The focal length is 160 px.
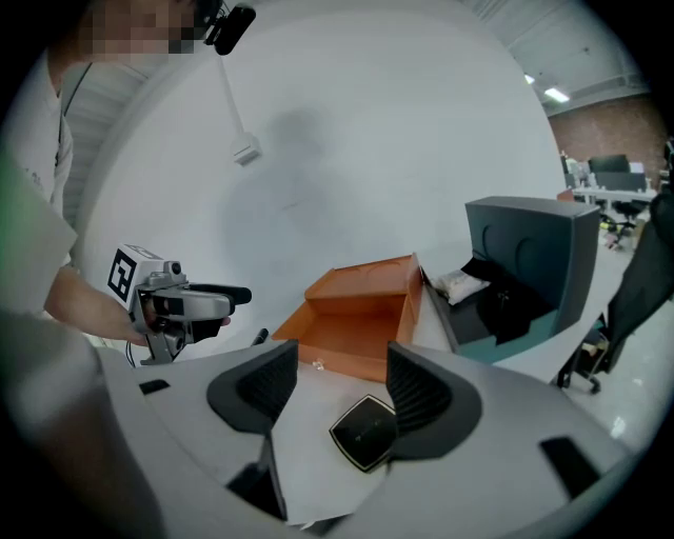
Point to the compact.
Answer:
[367,430]

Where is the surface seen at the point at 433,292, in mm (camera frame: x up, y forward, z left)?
(-48, 279, -183)

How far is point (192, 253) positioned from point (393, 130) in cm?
92.0

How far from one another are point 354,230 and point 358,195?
0.118m

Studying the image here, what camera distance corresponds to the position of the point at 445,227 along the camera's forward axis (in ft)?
1.742

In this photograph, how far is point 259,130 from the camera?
42.7cm

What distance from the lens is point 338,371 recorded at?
21.7 centimetres

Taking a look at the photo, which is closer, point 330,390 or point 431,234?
point 330,390

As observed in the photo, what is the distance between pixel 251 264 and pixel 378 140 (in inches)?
25.06

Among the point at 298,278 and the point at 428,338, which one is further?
the point at 298,278

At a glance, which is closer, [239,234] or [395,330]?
[395,330]

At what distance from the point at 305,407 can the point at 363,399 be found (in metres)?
0.090

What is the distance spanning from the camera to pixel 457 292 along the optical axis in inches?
9.41

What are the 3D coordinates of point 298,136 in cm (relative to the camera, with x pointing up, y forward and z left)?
(44.3, 44.2, 13.3)

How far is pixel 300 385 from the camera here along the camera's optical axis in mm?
219

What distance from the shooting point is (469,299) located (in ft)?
0.744

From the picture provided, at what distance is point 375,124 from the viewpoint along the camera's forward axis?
0.433m

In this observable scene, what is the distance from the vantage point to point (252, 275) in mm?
568
